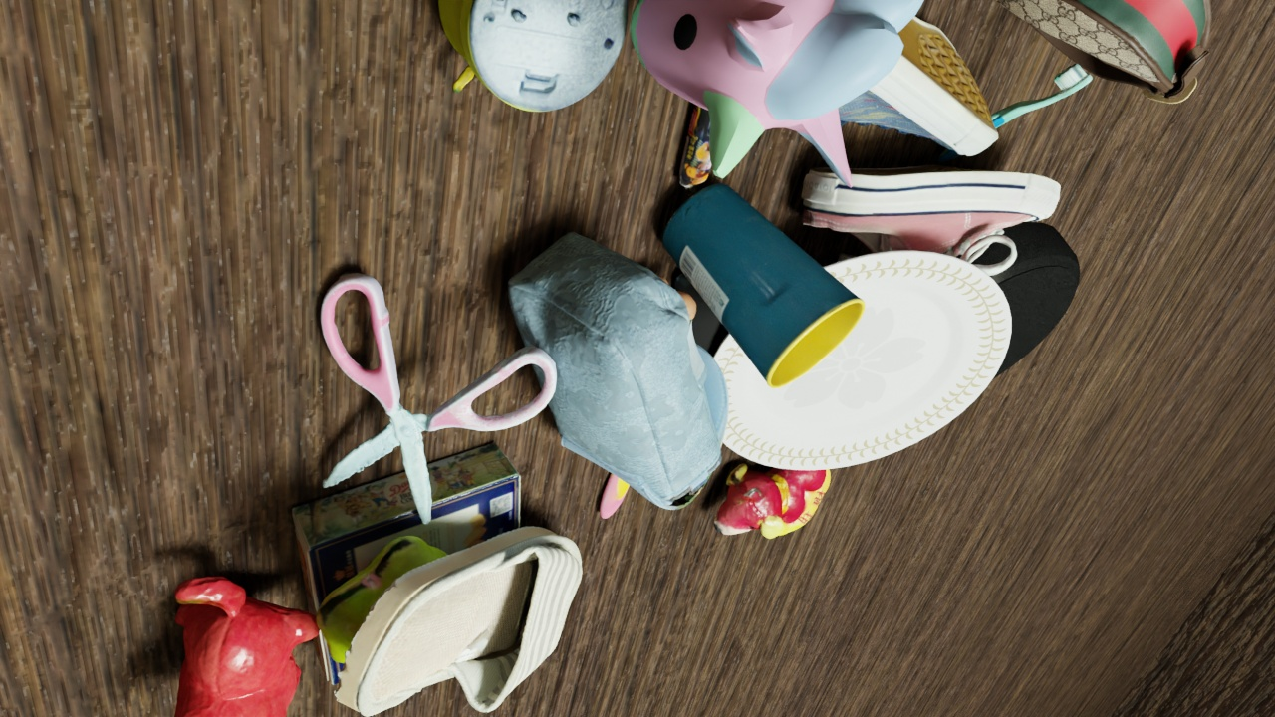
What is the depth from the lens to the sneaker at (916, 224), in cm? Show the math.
Edges: (802, 197), (1056, 210)
Actual span parallel to the image plane ≈ 19.1 cm
Span in the image = √((1056 − 802)² + (210 − 197)²) = 254 px
Focal length ≈ 910 px
Distance = focal length × actual span / span in the image = 910 × 19.1 / 254 = 68.4 cm
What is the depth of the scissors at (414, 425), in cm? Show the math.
Edges: (322, 299), (553, 397)
Actual span parallel to the image plane ≈ 14.5 cm
Span in the image = √((553 − 322)² + (397 − 299)²) = 251 px
Distance = focal length × actual span / span in the image = 910 × 14.5 / 251 = 52.6 cm
